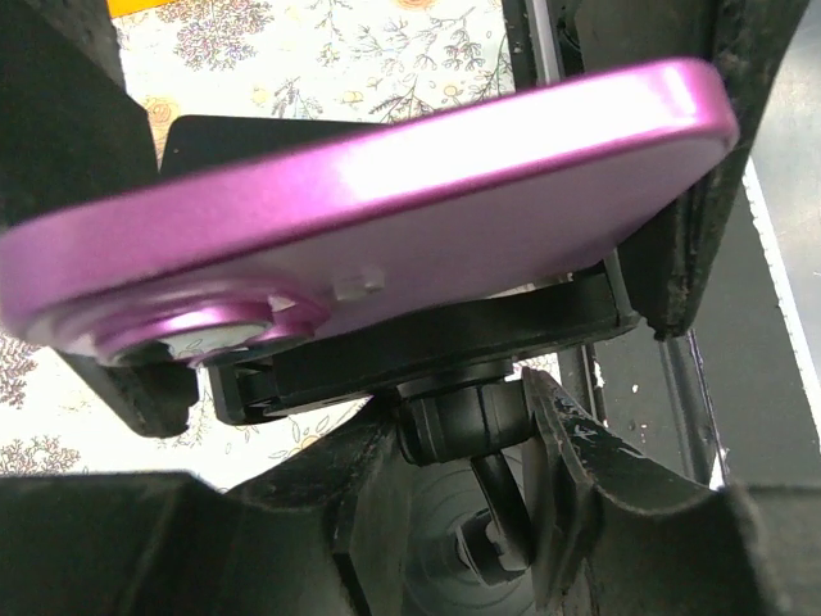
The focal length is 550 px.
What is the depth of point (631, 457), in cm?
8.7
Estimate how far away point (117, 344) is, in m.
0.05
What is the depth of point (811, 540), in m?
0.03
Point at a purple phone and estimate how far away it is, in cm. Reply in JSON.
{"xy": [290, 247], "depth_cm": 4.6}
